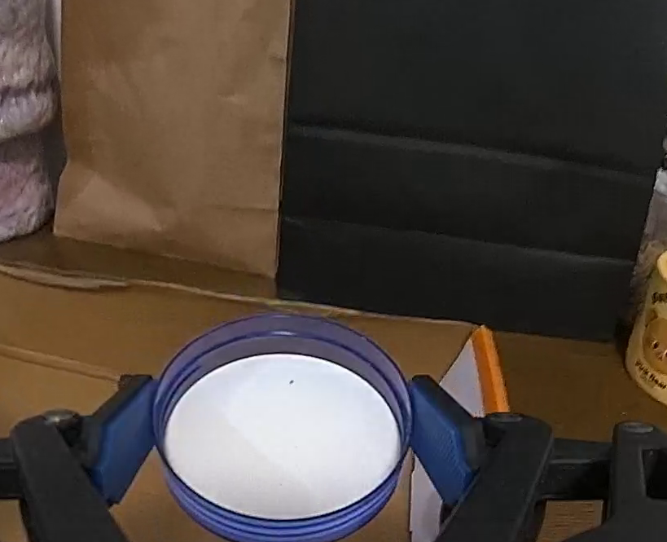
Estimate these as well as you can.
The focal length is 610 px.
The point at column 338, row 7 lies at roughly 349 millimetres from the camera.
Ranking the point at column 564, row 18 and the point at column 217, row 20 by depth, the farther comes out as the point at column 217, row 20.
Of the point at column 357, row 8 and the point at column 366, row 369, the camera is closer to the point at column 366, row 369.
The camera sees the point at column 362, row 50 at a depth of 358 millimetres.
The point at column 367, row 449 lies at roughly 139 millimetres from the camera.
